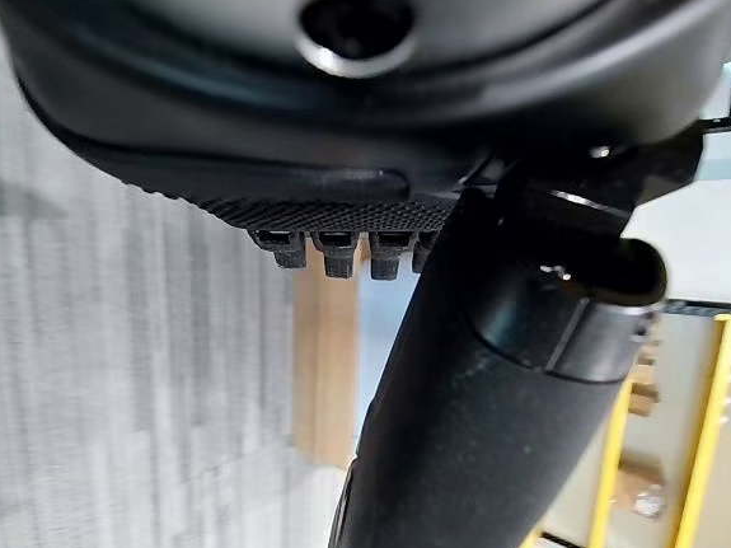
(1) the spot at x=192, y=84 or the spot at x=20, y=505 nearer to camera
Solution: the spot at x=192, y=84
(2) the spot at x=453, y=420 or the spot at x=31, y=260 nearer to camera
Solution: the spot at x=453, y=420
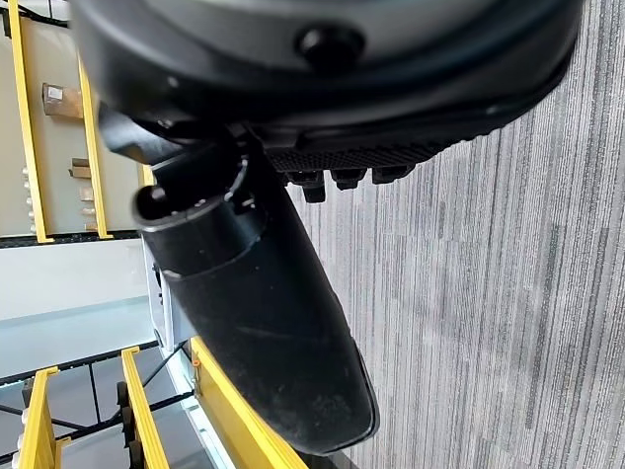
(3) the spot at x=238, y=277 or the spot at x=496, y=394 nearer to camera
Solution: the spot at x=238, y=277
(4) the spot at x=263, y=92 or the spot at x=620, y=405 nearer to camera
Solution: the spot at x=263, y=92
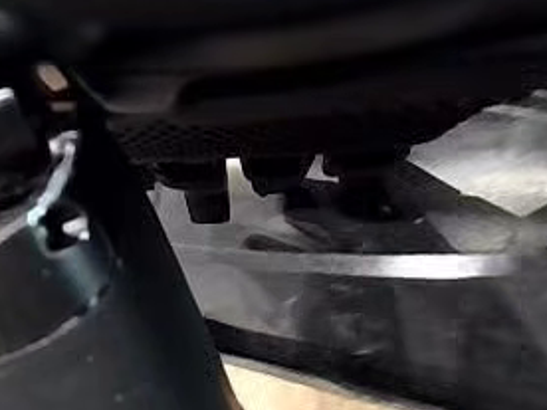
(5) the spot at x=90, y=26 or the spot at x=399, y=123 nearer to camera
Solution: the spot at x=90, y=26
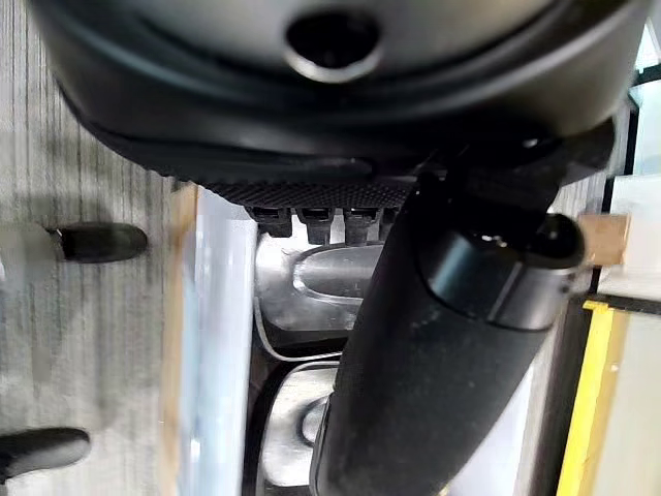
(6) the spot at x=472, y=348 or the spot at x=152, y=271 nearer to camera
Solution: the spot at x=472, y=348
